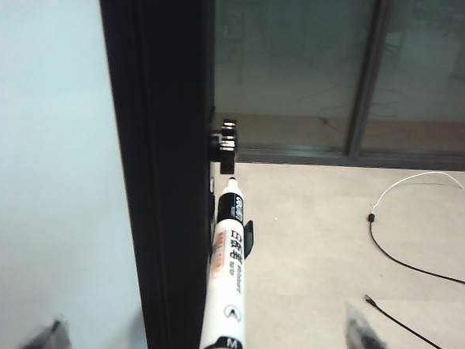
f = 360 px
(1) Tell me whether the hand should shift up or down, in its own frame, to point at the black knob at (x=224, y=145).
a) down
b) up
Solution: b
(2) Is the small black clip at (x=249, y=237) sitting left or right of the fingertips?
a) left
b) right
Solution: b
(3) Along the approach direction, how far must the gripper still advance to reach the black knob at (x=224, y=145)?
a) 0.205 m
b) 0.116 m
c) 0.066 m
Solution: c
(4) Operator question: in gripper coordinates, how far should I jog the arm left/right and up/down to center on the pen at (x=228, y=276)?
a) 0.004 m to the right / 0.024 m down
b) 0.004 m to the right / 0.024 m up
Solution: a
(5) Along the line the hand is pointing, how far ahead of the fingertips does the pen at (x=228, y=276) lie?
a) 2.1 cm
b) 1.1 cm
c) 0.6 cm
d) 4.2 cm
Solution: d
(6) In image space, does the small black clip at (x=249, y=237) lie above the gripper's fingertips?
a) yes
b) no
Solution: a
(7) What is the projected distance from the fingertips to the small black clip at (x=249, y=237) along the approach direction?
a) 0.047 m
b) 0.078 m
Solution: b
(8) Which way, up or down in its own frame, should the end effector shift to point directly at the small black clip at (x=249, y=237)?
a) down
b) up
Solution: a
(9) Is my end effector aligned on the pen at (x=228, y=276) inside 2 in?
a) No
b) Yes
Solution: b
